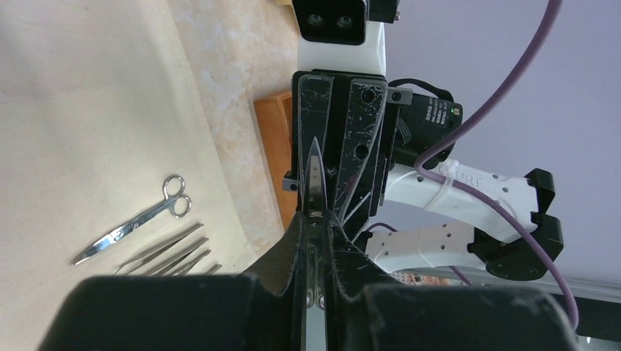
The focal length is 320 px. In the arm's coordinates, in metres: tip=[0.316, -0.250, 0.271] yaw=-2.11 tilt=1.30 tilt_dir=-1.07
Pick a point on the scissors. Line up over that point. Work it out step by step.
Scissors: pixel (167, 204)
Going straight down, the gripper lands at: (61, 213)
Gap right in the image ≈ 0.103 m
Gap up in the image ≈ 0.011 m
Image right, in the arm's axes = (cos(yaw), sin(yaw)) = (cos(-2.11), sin(-2.11)) = (-0.513, -0.858)
Image up, in the arm's axes = (-sin(yaw), cos(yaw)) = (0.858, -0.513)
Move = gap right * image right + gap up * image up = 0.103 * (-0.513, -0.858) + 0.011 * (0.858, -0.513) = (-0.043, -0.094) m
Goal = tip + move = (0.316, -0.250) + (-0.043, -0.094) = (0.273, -0.344) m
Length of the move = sqrt((-0.043)^2 + (-0.094)^2) = 0.103 m
Lined up before moving (within 0.02 m)? 0.103 >= 0.02, so no
